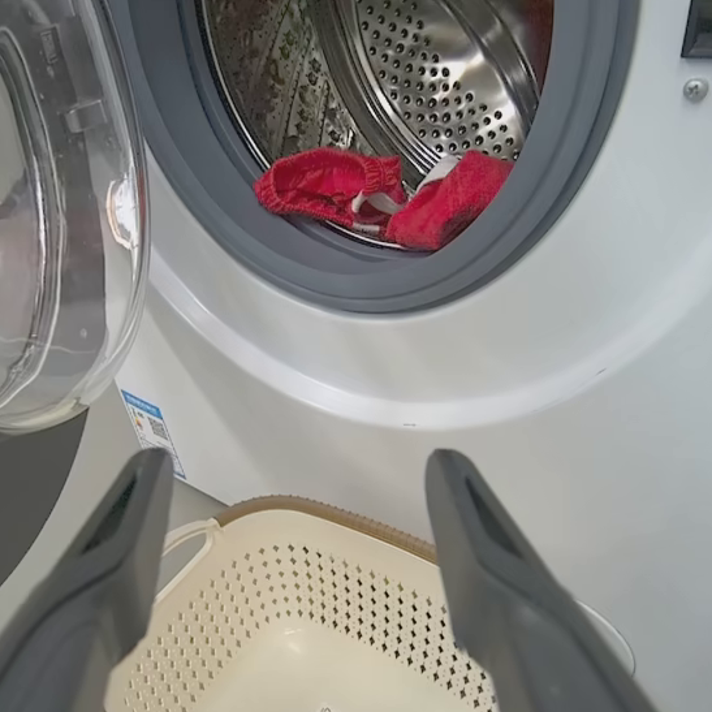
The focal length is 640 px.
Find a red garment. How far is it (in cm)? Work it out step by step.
Pixel: (454, 197)
Endpoints: (403, 245), (495, 158)
Apparent span = √((495 − 403)² + (245 − 158)²) = 127 px
True span ≈ 7.9 cm
Distance = focal length × true span / apparent span = 640 × 7.9 / 127 = 39.8 cm
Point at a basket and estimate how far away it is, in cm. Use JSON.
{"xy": [298, 698], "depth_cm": 51.5}
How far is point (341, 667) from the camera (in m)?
0.529
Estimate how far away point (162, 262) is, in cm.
53.6
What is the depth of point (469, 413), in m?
0.396
